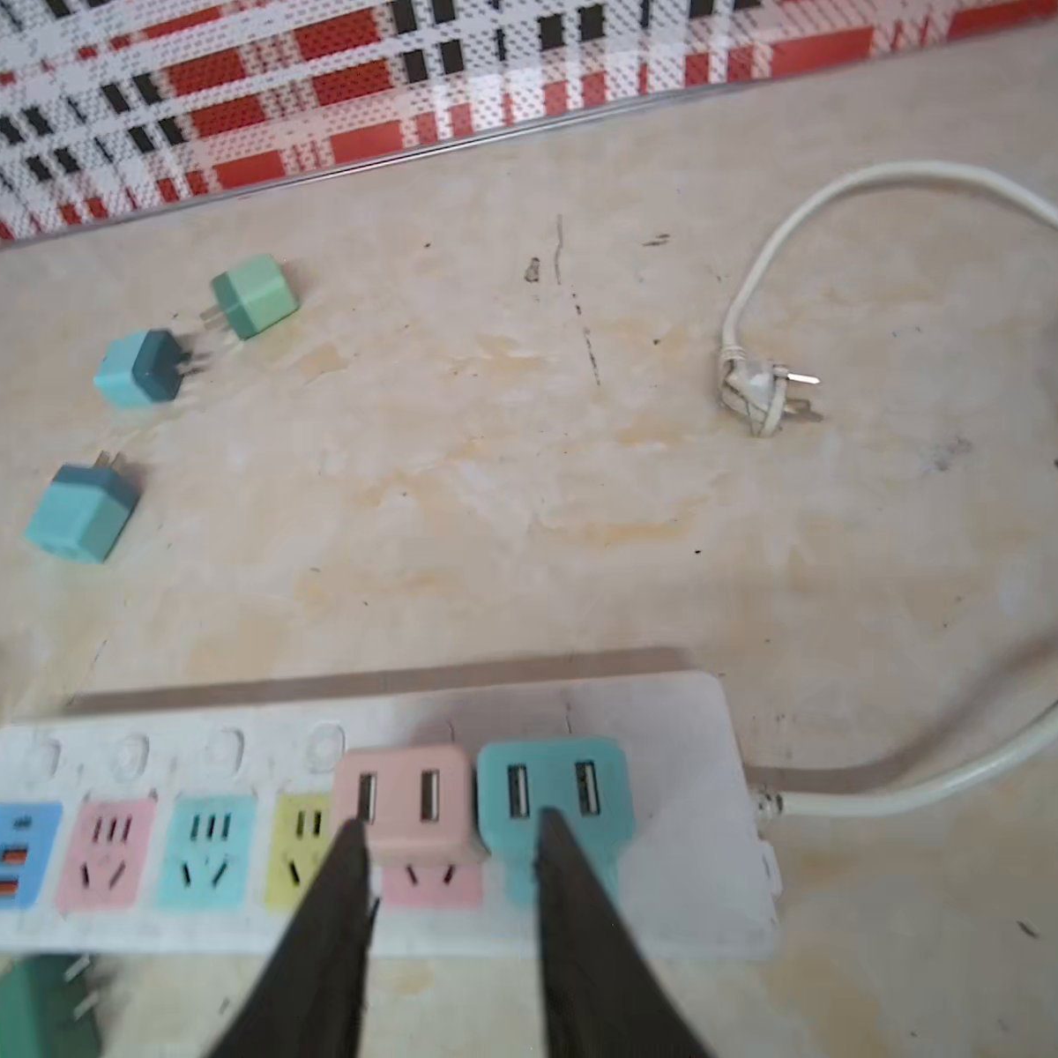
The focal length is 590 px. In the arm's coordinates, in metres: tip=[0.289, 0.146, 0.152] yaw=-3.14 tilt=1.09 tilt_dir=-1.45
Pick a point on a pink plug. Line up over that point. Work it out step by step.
Pink plug: pixel (406, 800)
Going straight down, the gripper lands at: (521, 903)
Error right in the image ≈ -0.025 m
Error up in the image ≈ 0.020 m
Image right, in the arm's axes = (cos(yaw), sin(yaw)) = (cos(-3.14), sin(-3.14)) = (-1.000, -0.002)
Image up, in the arm's axes = (-sin(yaw), cos(yaw)) = (0.002, -1.000)
Move = error right × image right + error up × image up = -0.025 × (-1.000, -0.002) + 0.020 × (0.002, -1.000) = (0.025, -0.020) m
New position = tip + move = (0.289, 0.146) + (0.025, -0.020) = (0.314, 0.126) m
Distance to move = √(0.025² + (-0.020)²) = 0.032 m
Already lined up (within 0.02 m)? 0.032 ≥ 0.02, so no
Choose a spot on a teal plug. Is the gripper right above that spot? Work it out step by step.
Teal plug: pixel (555, 786)
Going straight down, the gripper lands at: (521, 903)
Error right in the image ≈ 0.016 m
Error up in the image ≈ 0.022 m
Image right, in the arm's axes = (cos(yaw), sin(yaw)) = (cos(-3.14), sin(-3.14)) = (-1.000, -0.002)
Image up, in the arm's axes = (-sin(yaw), cos(yaw)) = (0.002, -1.000)
Move = error right × image right + error up × image up = 0.016 × (-1.000, -0.002) + 0.022 × (0.002, -1.000) = (-0.016, -0.022) m
New position = tip + move = (0.289, 0.146) + (-0.016, -0.022) = (0.273, 0.124) m
Distance to move = √((-0.016)² + (-0.022)²) = 0.027 m
Lined up (within 0.02 m)? 0.027 ≥ 0.02, so no
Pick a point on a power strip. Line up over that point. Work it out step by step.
Power strip: pixel (688, 725)
Going straight down, the gripper lands at: (521, 903)
Error right in the image ≈ 0.060 m
Error up in the image ≈ 0.046 m
Image right, in the arm's axes = (cos(yaw), sin(yaw)) = (cos(-3.14), sin(-3.14)) = (-1.000, -0.002)
Image up, in the arm's axes = (-sin(yaw), cos(yaw)) = (0.002, -1.000)
Move = error right × image right + error up × image up = 0.060 × (-1.000, -0.002) + 0.046 × (0.002, -1.000) = (-0.060, -0.046) m
New position = tip + move = (0.289, 0.146) + (-0.060, -0.046) = (0.229, 0.100) m
Distance to move = √((-0.060)² + (-0.046)²) = 0.076 m
Already lined up (within 0.02 m)? 0.076 ≥ 0.02, so no
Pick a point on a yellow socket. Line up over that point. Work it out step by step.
Yellow socket: pixel (295, 853)
Going straight down, the gripper lands at: (521, 903)
Error right in the image ≈ -0.077 m
Error up in the image ≈ 0.015 m
Image right, in the arm's axes = (cos(yaw), sin(yaw)) = (cos(-3.14), sin(-3.14)) = (-1.000, -0.002)
Image up, in the arm's axes = (-sin(yaw), cos(yaw)) = (0.002, -1.000)
Move = error right × image right + error up × image up = -0.077 × (-1.000, -0.002) + 0.015 × (0.002, -1.000) = (0.077, -0.015) m
New position = tip + move = (0.289, 0.146) + (0.077, -0.015) = (0.366, 0.131) m
Distance to move = √(0.077² + (-0.015)²) = 0.078 m
Already lined up (within 0.02 m)? 0.078 ≥ 0.02, so no
